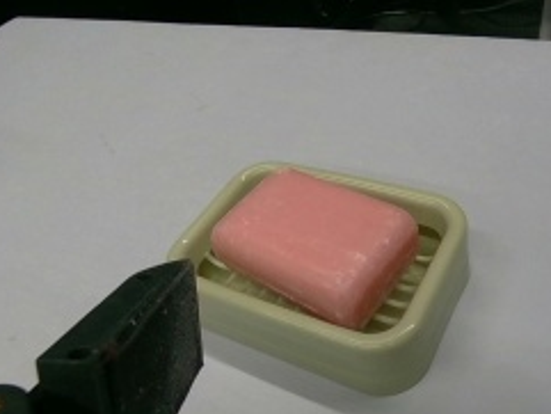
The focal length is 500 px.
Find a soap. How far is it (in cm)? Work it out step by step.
Position in the image: (316, 243)
Edge pixels: (284, 297), (345, 187)
Apparent size = √((345 - 284)² + (297 - 187)²) = 126 px
Physical size ≈ 5.3 cm
Distance = focal length × physical size / apparent size = 500 × 5.3 / 126 = 21.0 cm
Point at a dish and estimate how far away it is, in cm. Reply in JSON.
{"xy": [398, 348], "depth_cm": 17.8}
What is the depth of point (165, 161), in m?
0.33
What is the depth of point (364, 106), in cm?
32.9
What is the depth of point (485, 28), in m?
1.47
